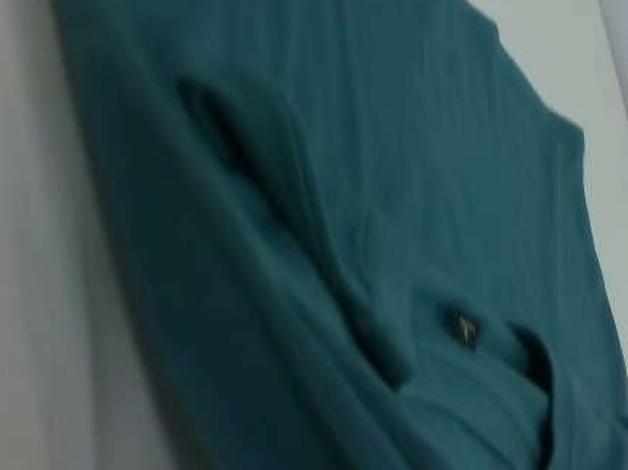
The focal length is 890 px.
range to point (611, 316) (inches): 24.4
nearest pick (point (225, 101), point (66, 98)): point (66, 98)
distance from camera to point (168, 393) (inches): 9.3
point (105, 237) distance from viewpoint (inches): 9.2
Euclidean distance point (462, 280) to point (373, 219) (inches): 3.5
